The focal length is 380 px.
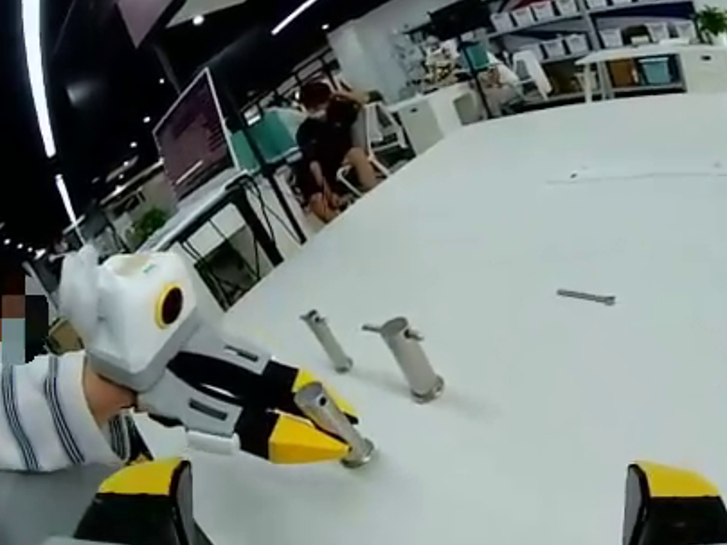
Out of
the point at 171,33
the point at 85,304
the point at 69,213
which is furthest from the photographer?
the point at 69,213

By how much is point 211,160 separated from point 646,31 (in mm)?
4851

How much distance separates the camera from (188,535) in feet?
0.323

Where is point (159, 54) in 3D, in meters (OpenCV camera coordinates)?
(-0.484, -0.515, 0.695)

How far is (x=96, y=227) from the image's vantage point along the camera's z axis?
431.2 centimetres

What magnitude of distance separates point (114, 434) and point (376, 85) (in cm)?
606.8

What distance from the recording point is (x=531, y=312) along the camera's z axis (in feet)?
0.949

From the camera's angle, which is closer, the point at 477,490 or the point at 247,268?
the point at 477,490

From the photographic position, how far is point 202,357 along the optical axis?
0.756ft

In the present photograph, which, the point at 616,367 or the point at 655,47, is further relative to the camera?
the point at 655,47

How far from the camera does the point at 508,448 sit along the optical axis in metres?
0.197

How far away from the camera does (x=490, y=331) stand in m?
0.294

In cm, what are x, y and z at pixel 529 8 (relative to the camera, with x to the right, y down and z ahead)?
(199.9, -339.7, 363.0)

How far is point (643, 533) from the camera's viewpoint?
0.223ft

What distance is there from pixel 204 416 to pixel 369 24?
251.39 inches

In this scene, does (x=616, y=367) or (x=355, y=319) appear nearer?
(x=616, y=367)

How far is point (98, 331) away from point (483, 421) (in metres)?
0.241

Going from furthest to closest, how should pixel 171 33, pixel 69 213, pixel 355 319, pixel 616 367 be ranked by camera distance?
pixel 69 213 > pixel 171 33 > pixel 355 319 > pixel 616 367

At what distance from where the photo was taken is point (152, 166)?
4.851 m

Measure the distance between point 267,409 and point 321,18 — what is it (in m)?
6.321

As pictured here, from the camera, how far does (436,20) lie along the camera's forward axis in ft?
10.431

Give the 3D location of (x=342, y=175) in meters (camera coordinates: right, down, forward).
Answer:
(-0.137, -0.631, 2.423)

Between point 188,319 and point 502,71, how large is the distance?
4.034 meters
